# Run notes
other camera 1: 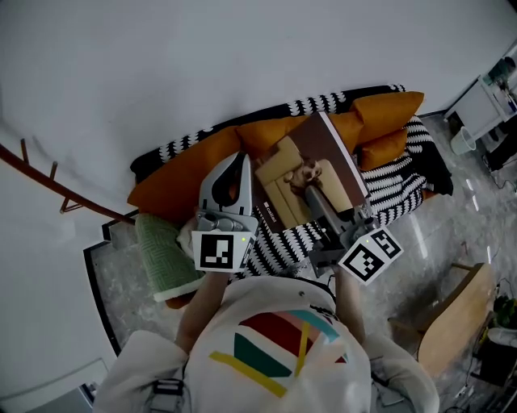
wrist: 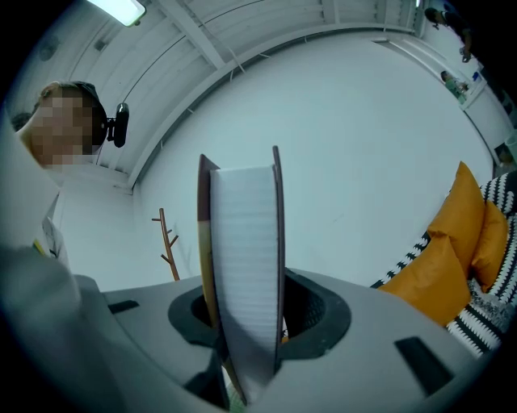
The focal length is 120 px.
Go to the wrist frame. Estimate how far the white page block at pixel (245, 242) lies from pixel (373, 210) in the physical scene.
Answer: About 634 mm.
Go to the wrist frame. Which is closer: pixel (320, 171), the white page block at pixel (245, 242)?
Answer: The white page block at pixel (245, 242).
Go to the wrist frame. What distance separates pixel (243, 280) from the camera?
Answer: About 74 mm.
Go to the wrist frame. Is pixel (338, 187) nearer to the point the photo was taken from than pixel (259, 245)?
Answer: No.
